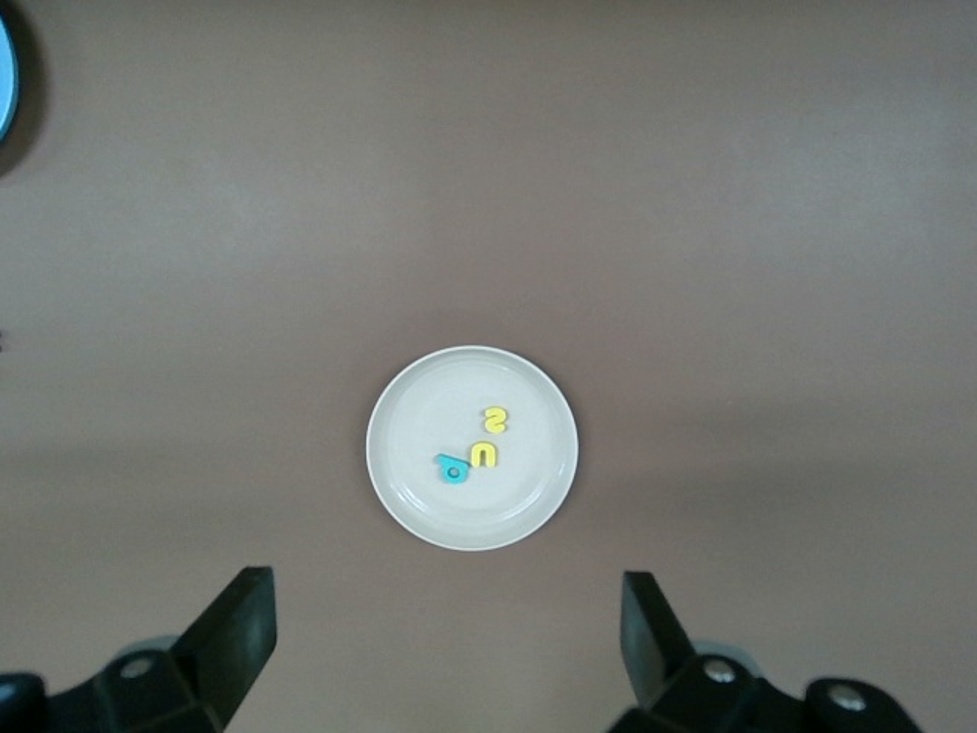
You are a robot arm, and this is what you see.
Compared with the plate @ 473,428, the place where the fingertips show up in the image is lower.
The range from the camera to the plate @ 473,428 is 56.9 centimeters.
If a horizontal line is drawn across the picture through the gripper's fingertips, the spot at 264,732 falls below it.
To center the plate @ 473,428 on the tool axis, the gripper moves 0.3 centimeters to the left and 4.4 centimeters down.
